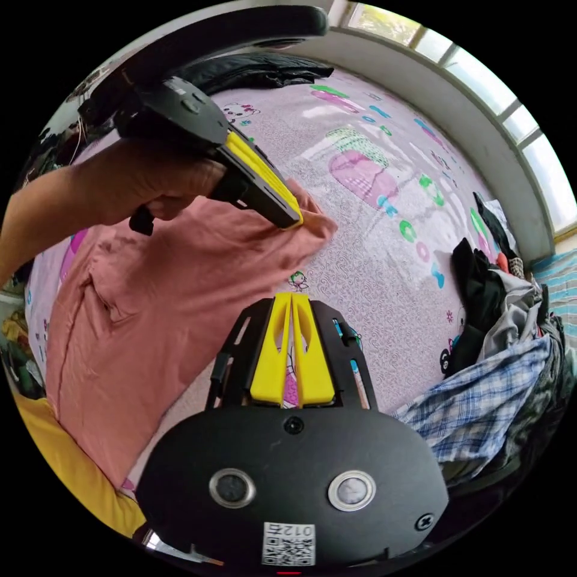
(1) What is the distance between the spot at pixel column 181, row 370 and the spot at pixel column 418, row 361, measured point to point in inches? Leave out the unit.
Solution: 11.1
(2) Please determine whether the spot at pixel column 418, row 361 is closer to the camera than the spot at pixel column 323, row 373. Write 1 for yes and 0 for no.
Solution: 0
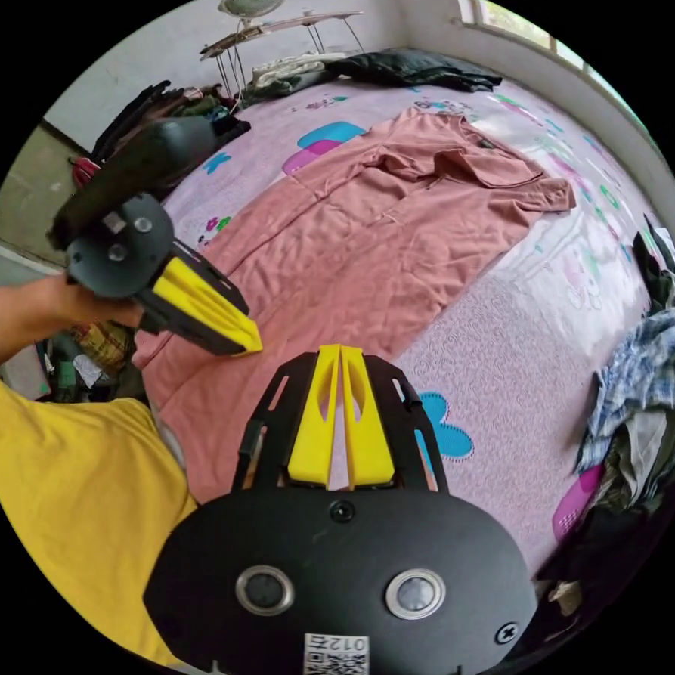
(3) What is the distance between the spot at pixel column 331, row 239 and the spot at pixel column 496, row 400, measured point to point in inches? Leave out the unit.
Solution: 8.5
